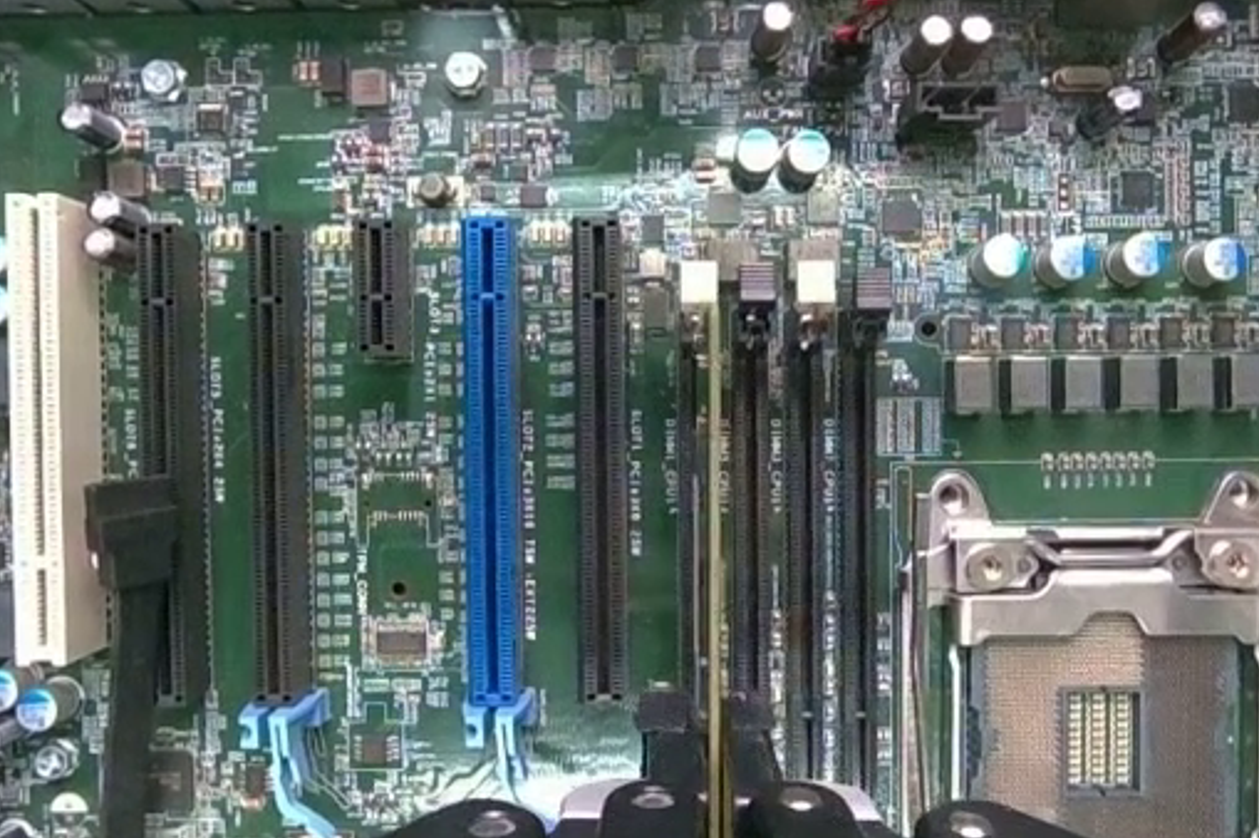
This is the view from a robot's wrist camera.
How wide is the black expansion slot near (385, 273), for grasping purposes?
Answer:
A grasp on the black expansion slot near (385, 273) requires a jaw opening of about 0.4 inches.
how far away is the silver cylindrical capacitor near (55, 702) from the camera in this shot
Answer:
The image puts the silver cylindrical capacitor near (55, 702) at a depth of 7.3 inches.
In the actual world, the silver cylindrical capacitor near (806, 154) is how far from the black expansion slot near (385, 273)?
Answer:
The real-world distance between the silver cylindrical capacitor near (806, 154) and the black expansion slot near (385, 273) is approximately 3.2 inches.
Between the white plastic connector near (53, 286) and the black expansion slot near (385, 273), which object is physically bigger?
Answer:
Going by longest dimension, the larger of the black expansion slot near (385, 273) and the white plastic connector near (53, 286) is the white plastic connector.
